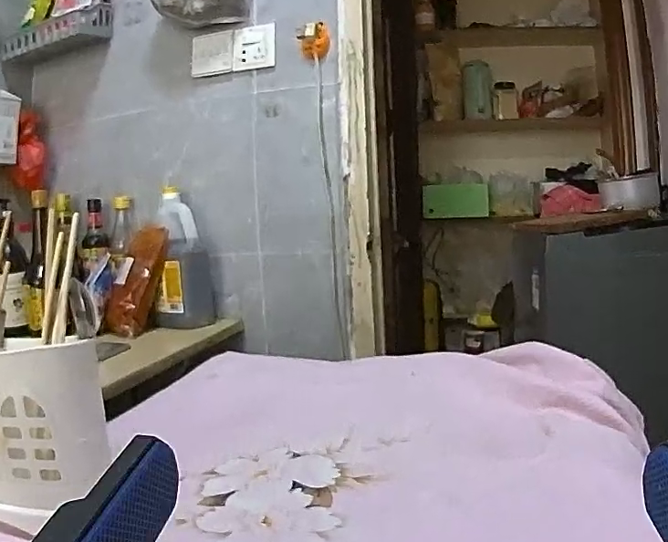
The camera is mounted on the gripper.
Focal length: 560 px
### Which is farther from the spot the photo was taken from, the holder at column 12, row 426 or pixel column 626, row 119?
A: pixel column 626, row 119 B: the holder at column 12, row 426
A

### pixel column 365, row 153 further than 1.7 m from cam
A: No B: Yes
A

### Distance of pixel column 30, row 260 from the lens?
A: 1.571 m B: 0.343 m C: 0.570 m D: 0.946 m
D

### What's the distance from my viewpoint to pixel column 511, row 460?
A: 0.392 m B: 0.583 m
A

